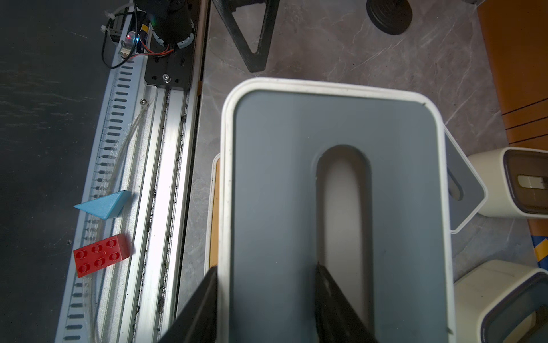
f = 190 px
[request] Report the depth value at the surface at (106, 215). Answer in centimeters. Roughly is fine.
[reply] 25 cm
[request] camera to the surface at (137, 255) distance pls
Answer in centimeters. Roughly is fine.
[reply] 27 cm
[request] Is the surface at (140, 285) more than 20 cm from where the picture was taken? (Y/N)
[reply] Y
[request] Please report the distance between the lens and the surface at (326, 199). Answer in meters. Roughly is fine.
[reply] 0.10 m
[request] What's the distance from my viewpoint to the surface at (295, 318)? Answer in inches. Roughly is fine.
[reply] 4 in
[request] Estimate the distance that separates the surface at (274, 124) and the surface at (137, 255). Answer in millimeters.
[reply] 294 mm
